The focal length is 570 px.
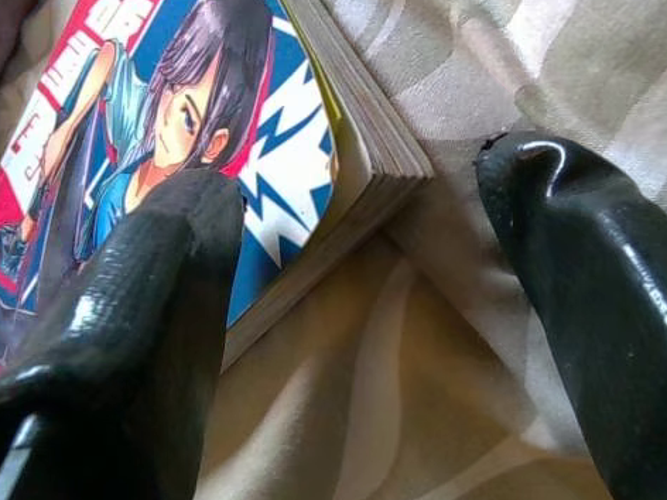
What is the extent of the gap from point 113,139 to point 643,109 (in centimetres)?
14.2

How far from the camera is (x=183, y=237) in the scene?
7.0 centimetres

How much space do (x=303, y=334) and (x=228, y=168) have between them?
3.9 centimetres

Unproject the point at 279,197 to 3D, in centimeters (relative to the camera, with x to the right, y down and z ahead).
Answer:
(-1.0, -1.0, 10.7)

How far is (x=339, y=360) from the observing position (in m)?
0.116

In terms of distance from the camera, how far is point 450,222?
10.5cm

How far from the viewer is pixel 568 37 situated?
88 millimetres

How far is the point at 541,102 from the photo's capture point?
0.093 metres

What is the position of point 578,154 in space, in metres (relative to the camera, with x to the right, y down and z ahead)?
(0.037, -0.014, 0.081)

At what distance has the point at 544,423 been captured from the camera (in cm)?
9.3

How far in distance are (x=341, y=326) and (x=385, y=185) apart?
3.4 centimetres

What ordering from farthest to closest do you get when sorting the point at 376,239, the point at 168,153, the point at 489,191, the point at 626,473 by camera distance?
the point at 168,153
the point at 376,239
the point at 489,191
the point at 626,473

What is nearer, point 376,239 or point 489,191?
point 489,191

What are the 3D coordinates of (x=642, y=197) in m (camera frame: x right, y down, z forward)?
(0.043, -0.007, 0.074)

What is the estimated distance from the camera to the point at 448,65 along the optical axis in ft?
0.346

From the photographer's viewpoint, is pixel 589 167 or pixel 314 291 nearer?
pixel 589 167

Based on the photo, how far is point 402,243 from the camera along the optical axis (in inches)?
4.43

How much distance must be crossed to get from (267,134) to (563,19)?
5.8cm

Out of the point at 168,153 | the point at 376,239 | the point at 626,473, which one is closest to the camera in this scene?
the point at 626,473

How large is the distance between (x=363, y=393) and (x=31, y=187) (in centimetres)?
16.3

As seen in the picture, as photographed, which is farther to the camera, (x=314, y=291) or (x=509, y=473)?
(x=314, y=291)

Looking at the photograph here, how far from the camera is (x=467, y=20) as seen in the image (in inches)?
4.02
